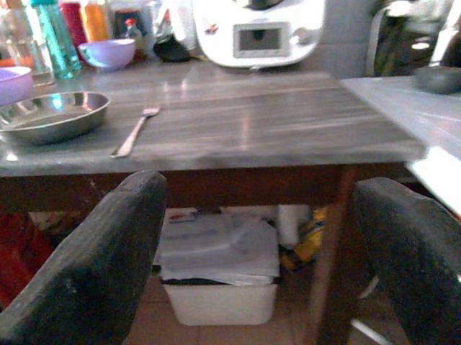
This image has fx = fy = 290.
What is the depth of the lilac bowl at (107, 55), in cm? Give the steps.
Real size ≈ 11.8 cm
Edges: (84, 58), (134, 52)
Size in the image = √((134 - 84)² + (58 - 52)²) = 50 px
Distance from the camera = focal length · real size / size in the image = 290 · 11.8 / 50 = 68.4 cm
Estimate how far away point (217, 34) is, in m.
0.625
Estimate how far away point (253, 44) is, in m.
0.614
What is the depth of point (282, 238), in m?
0.852
